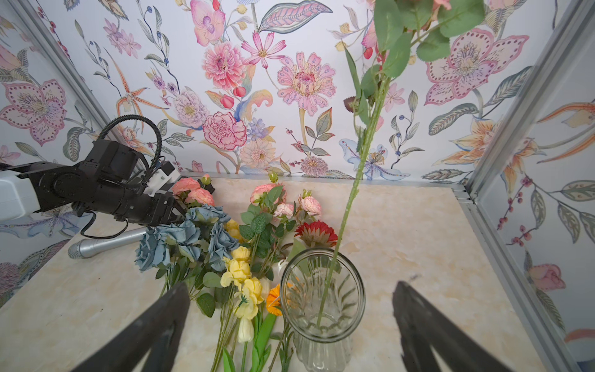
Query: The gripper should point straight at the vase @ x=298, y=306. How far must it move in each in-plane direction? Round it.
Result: Shift 0 inches to the right and 6 inches down.
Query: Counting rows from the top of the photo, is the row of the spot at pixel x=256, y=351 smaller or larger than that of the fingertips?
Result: The row number is larger for the spot at pixel x=256, y=351.
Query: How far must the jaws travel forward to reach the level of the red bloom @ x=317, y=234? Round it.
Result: Approximately 12 inches.
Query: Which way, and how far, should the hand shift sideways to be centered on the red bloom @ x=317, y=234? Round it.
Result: Close to 2 inches to the right.
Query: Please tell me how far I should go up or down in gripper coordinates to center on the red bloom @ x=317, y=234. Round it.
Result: For the arm to point straight at the red bloom @ x=317, y=234, its up/down shift in gripper coordinates is 9 inches down.
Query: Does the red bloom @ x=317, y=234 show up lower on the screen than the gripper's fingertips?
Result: No.
